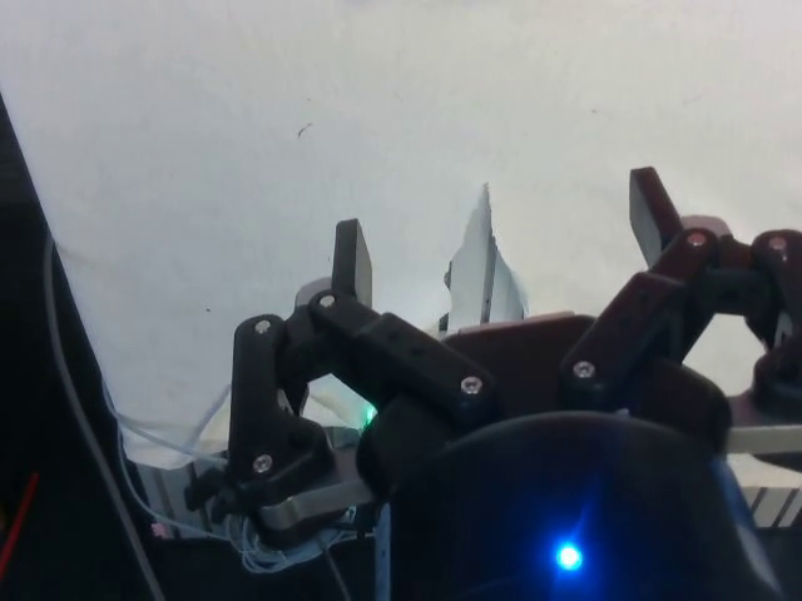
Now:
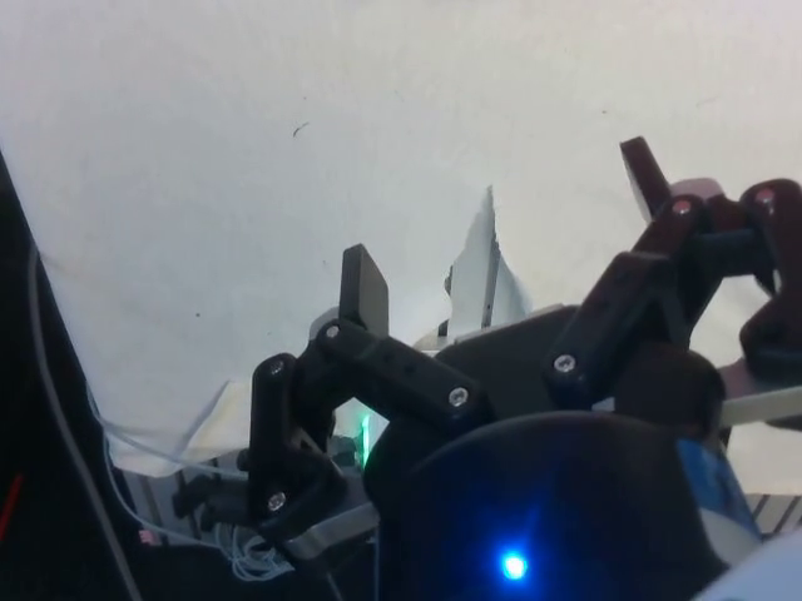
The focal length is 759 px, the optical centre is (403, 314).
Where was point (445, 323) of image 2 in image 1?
[445, 317]
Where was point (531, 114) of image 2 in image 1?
[525, 114]
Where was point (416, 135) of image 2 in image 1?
[415, 135]
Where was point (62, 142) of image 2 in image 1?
[78, 143]
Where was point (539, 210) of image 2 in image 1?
[534, 207]
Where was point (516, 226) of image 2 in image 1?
[512, 222]
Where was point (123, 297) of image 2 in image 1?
[136, 293]
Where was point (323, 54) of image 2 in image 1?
[325, 58]
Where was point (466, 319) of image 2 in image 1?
[466, 314]
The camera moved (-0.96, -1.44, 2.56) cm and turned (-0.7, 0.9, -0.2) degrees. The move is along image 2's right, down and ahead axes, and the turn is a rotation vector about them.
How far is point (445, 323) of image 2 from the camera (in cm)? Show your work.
Same point in image 1: (445, 317)
Lens distortion: small
Corrected for the turn = (445, 317) rotated by (0.7, -0.9, 0.2) degrees = (433, 308)
Shift in y = 308 − 323 = -15 px
Pixels from centre = 308 − 314 = -6 px
Depth = (focal length × move down − pixels from centre × move ahead) ÷ shift = (759 × (-1.44) − (-6) × 2.56) ÷ (-15) = (-1092.96 − (-15.36)) ÷ (-15) = -1077.6 ÷ (-15) = 71.8 cm
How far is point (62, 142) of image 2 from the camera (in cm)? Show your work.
Same point in image 1: (78, 143)
Lens distortion: small
Corrected for the turn = (78, 143) rotated by (0.7, -0.9, 0.2) degrees = (63, 131)
Shift in y = 131 − 142 = -11 px
Pixels from centre = 131 − 314 = -183 px
Depth = (focal length × move down − pixels from centre × move ahead) ÷ shift = (759 × (-1.44) − (-183) × 2.56) ÷ (-11) = (-1092.96 − (-468.48)) ÷ (-11) = -624.48 ÷ (-11) = 56.8 cm
